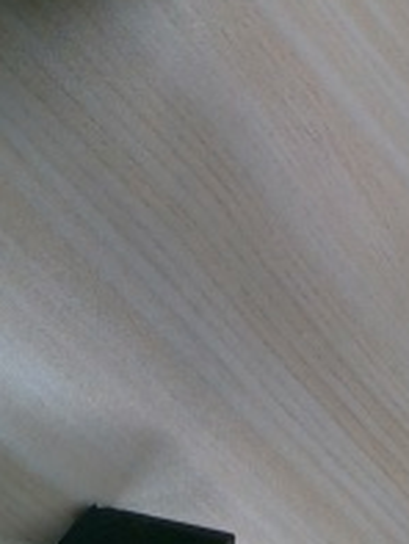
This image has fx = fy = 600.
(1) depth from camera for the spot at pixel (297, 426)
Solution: approximately 4.8 in
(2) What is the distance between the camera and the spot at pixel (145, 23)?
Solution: approximately 3.9 in
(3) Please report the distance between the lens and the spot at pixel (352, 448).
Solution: approximately 5.0 in
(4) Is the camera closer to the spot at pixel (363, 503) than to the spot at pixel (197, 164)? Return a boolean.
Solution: false
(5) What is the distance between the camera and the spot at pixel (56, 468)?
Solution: approximately 4.1 in
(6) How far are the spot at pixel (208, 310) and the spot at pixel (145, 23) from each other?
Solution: approximately 2.0 in
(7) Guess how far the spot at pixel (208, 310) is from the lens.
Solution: approximately 4.3 in
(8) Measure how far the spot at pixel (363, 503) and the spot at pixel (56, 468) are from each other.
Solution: approximately 2.5 in
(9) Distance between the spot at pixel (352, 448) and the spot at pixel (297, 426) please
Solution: approximately 0.6 in
